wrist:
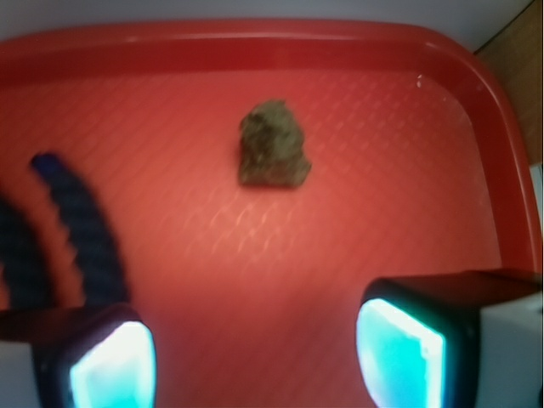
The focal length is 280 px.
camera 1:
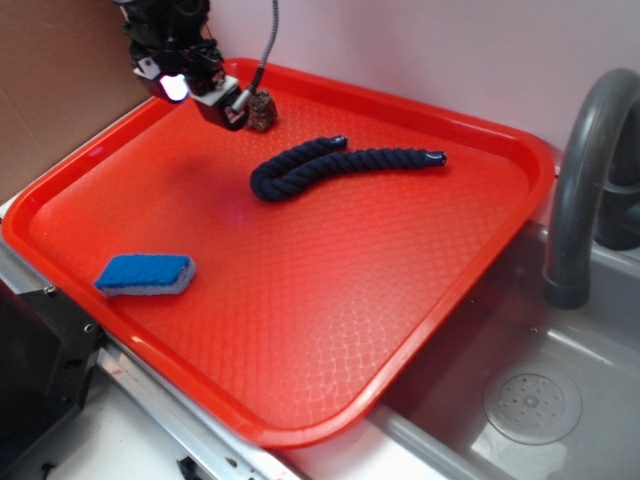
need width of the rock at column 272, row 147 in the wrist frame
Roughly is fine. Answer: Just about 26mm.
